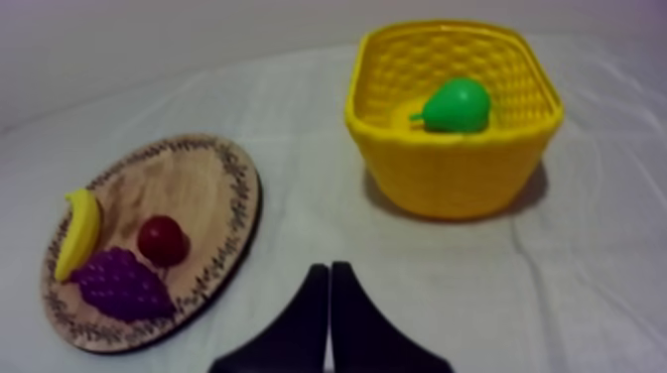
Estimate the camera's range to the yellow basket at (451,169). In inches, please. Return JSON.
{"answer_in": 10.9}

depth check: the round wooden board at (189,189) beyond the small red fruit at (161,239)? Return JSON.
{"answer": true}

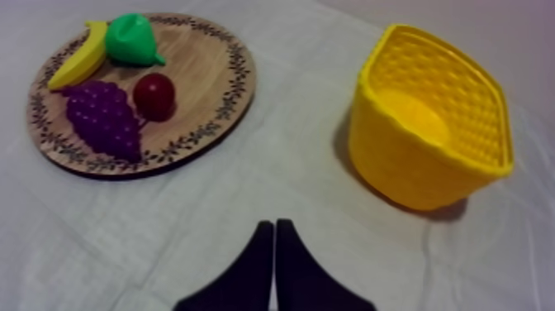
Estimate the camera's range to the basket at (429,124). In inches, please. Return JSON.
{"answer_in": 16.3}

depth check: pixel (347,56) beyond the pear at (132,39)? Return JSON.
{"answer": true}

